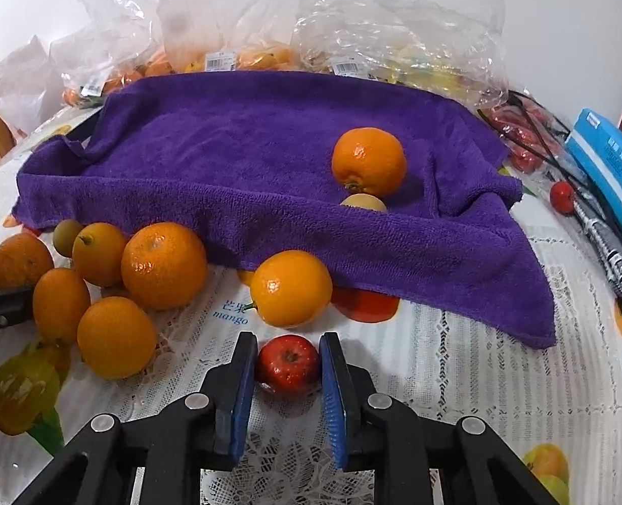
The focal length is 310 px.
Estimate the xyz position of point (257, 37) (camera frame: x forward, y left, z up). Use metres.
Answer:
(0.301, 0.058, 0.256)

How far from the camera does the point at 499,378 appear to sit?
4.57 inches

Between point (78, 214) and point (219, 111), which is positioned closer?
point (78, 214)

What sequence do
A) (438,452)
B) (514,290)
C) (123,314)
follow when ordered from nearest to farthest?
(438,452) < (123,314) < (514,290)

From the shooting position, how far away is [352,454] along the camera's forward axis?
63 mm

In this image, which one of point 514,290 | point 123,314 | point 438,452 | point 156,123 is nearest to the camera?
point 438,452

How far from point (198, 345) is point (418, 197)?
0.509 ft

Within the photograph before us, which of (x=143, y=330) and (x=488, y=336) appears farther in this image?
(x=488, y=336)

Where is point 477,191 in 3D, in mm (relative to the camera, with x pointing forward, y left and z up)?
(152, -92, 34)

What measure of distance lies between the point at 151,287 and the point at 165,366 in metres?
0.035

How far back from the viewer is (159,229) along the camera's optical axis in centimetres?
12.7

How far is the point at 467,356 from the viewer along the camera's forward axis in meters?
0.124

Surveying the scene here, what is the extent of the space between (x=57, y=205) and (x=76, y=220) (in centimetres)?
2.5

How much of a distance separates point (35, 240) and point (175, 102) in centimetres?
22.3

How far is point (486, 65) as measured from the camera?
8.03 inches

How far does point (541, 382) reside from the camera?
0.112 meters

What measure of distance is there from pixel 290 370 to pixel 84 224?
0.159 metres

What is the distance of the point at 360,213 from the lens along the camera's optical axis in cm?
12.6

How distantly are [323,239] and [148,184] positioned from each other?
91 millimetres

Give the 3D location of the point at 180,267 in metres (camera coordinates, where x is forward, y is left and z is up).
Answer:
(0.122, 0.054, -0.006)

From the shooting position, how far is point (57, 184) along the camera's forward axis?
0.485 ft

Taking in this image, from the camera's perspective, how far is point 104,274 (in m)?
0.120

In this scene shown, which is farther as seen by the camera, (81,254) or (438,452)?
(81,254)
